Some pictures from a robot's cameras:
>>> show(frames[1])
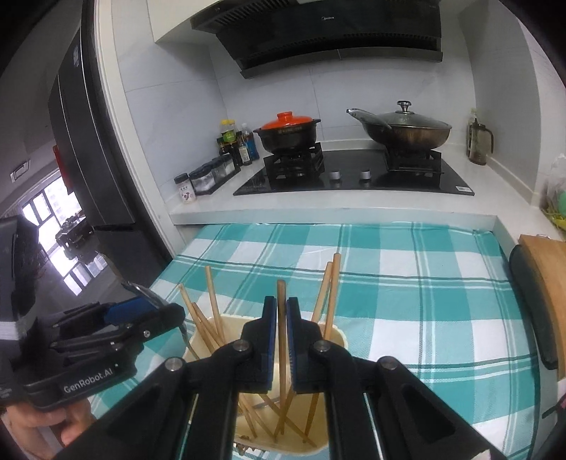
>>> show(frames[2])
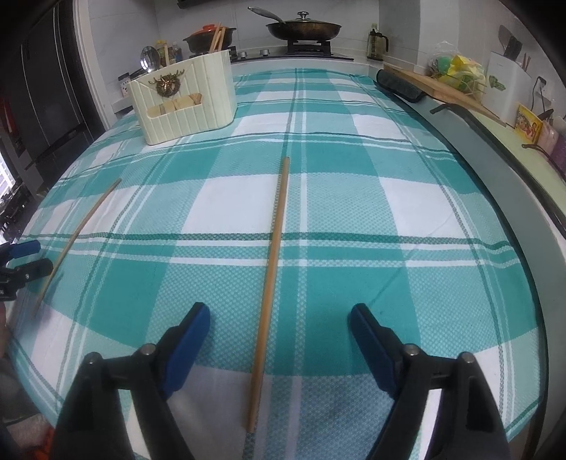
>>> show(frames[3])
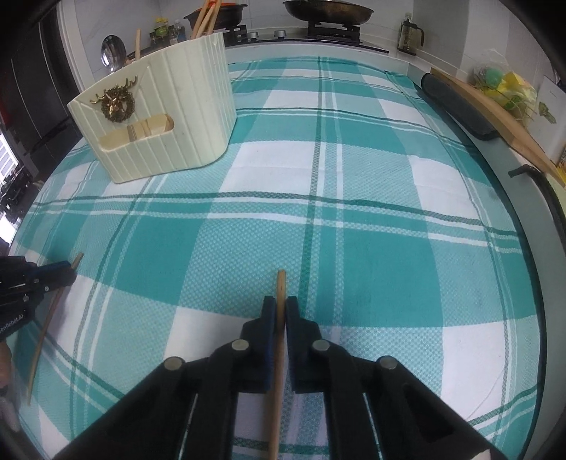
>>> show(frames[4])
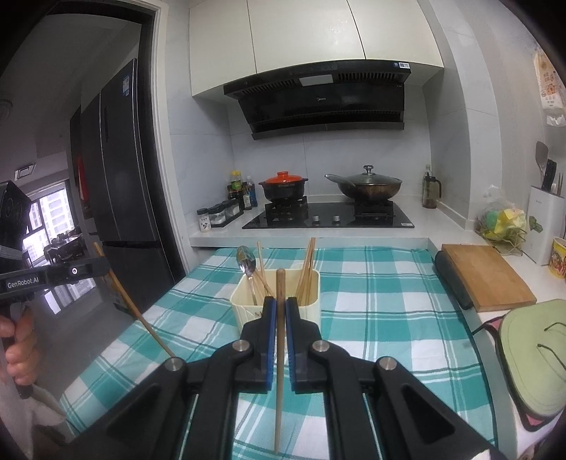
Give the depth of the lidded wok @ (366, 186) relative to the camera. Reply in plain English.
The lidded wok @ (366, 186) lies at roughly 81.8 centimeters from the camera.
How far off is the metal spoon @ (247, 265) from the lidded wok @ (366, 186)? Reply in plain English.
The lidded wok @ (366, 186) and the metal spoon @ (247, 265) sit about 63.0 centimeters from each other.
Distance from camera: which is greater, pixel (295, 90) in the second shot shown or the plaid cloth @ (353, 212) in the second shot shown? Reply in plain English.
Of pixel (295, 90) in the second shot shown and the plaid cloth @ (353, 212) in the second shot shown, the one sitting further away is pixel (295, 90) in the second shot shown.
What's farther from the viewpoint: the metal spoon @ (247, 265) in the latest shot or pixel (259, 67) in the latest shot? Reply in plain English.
Checking the metal spoon @ (247, 265) in the latest shot against pixel (259, 67) in the latest shot, the farther from the camera turns out to be pixel (259, 67) in the latest shot.
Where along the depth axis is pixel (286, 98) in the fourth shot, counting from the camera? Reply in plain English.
From the look of it, pixel (286, 98) in the fourth shot is 93.2 centimeters from the camera.
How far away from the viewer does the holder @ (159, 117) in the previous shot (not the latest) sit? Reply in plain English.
Seen from the camera, the holder @ (159, 117) in the previous shot (not the latest) lies at a depth of 14.0 centimeters.
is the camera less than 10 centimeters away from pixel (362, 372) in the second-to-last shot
Yes
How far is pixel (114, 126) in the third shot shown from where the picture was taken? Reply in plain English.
In camera coordinates, pixel (114, 126) in the third shot shown has a depth of 13.5 centimeters.
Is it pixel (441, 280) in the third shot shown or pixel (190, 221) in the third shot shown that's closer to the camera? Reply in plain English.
Of the two, pixel (441, 280) in the third shot shown and pixel (190, 221) in the third shot shown, the one nearest the camera is pixel (441, 280) in the third shot shown.
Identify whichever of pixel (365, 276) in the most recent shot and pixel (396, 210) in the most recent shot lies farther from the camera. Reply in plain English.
Of pixel (365, 276) in the most recent shot and pixel (396, 210) in the most recent shot, the one farther from the camera is pixel (396, 210) in the most recent shot.
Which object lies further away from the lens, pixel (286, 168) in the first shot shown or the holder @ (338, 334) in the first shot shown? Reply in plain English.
Seen from the camera, of pixel (286, 168) in the first shot shown and the holder @ (338, 334) in the first shot shown the further one is pixel (286, 168) in the first shot shown.
